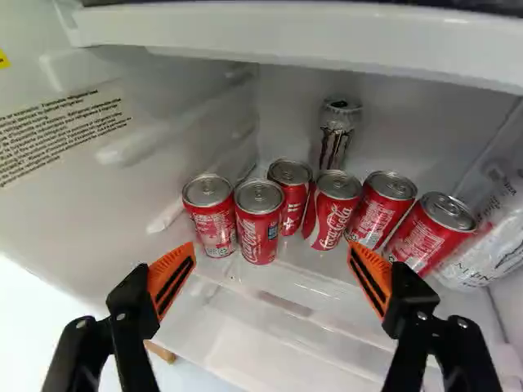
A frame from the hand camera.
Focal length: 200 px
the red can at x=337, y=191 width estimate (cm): 5.1
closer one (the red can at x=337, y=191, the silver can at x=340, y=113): red can
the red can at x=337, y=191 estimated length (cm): 10.5
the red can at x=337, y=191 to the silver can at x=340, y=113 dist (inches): 4.7
